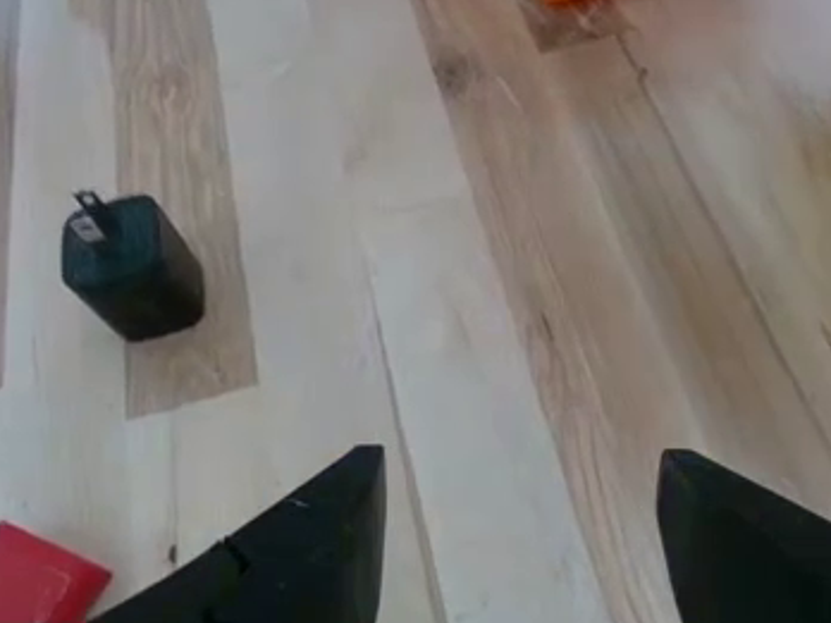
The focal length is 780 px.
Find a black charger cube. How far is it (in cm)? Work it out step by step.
Location: (132, 268)
Endpoints: (79, 212), (193, 325)
Span in pixels = √((193 − 79)² + (325 − 212)²) = 161 px
True span ≈ 5.1 cm
Depth = focal length × true span ÷ span in pixels = 780 × 5.1 ÷ 161 = 24.7 cm
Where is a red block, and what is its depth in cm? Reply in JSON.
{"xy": [20, 578], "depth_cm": 22.2}
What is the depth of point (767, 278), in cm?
25.8
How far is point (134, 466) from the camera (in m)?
0.25
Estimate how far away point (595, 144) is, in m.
0.29
